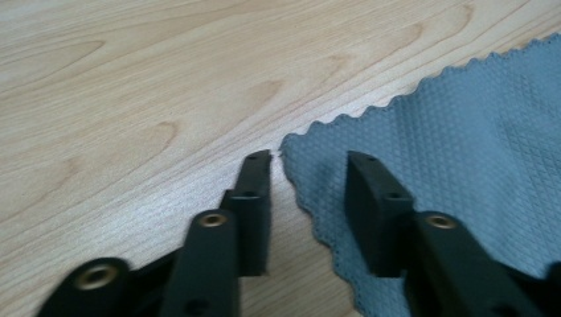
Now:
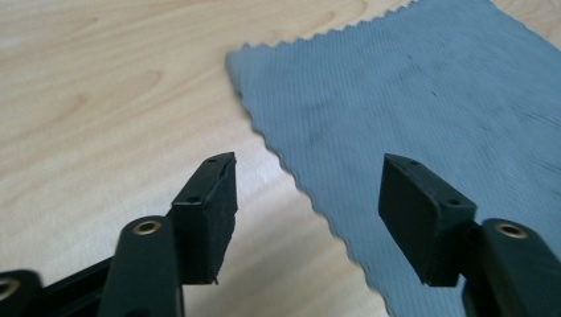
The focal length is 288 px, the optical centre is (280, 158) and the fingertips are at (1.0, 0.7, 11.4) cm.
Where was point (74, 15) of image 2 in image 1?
[77, 37]
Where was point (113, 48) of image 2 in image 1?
[119, 86]
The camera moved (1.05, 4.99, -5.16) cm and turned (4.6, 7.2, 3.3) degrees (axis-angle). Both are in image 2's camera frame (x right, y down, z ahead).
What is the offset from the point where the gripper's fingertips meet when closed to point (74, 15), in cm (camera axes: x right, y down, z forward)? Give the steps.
Same point in image 1: (77, 37)
Lens distortion: small
With the camera's turn undone = (77, 37) rotated by (-4.6, -7.2, -3.3) degrees = (18, 66)
Disparity in x = 18 - 74 = -56 px
Pixels from centre = 18 - 280 = -262 px
Depth = (focal length · move right - pixels from centre · move ahead) / disparity = (288 · 1.05 - (-262) · (-5.16)) / (-56) = (302.4 - 1351.92) / (-56) = -1049.52 / (-56) = 18.7 cm
Right of the camera ≈ -13.5 cm
Down from the camera ≈ -9.4 cm
Offset = (right, down, depth) - fingertips = (-13.5, -9.4, 18.7) - (1.0, 0.7, 11.4) = (-14.5, -10.1, 7.3) cm
Between the fingers? no
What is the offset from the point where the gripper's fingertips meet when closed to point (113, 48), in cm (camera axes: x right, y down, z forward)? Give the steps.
Same point in image 1: (119, 86)
Lens distortion: small
With the camera's turn undone = (119, 86) rotated by (-4.6, -7.2, -3.3) degrees = (67, 116)
Disparity in y = 116 - 48 = 68 px
Pixels from centre = 116 - 158 = -42 px
Depth = (focal length · move down - pixels from centre · move ahead) / disparity = (288 · 4.99 - (-42) · (-5.16)) / 68 = (1437.12 - 216.72) / 68 = 1220.4 / 68 = 17.9 cm
Right of the camera ≈ -10.5 cm
Down from the camera ≈ -7.0 cm
Offset = (right, down, depth) - fingertips = (-10.5, -7.0, 17.9) - (1.0, 0.7, 11.4) = (-11.5, -7.7, 6.5) cm
Between the fingers? no
